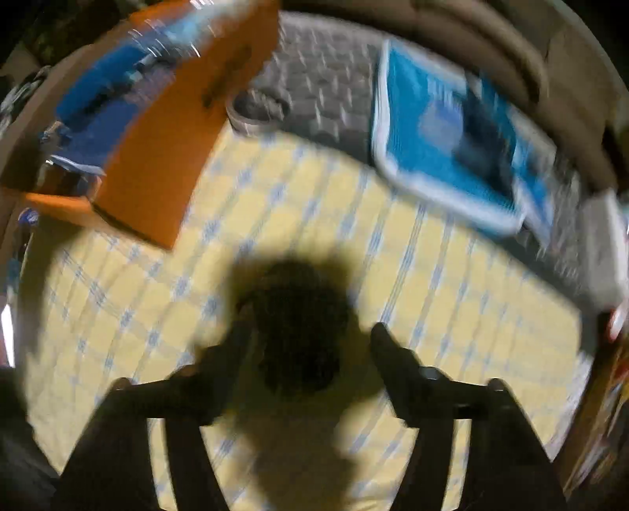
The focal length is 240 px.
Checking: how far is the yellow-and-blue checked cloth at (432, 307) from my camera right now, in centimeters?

around 16.9 cm

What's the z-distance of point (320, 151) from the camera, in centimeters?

around 18.9 cm

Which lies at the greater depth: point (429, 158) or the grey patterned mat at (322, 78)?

the grey patterned mat at (322, 78)

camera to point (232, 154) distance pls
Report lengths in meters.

around 0.184 m

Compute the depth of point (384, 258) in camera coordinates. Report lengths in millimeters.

around 174 mm

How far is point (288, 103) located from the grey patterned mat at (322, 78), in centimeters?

around 6.3 cm

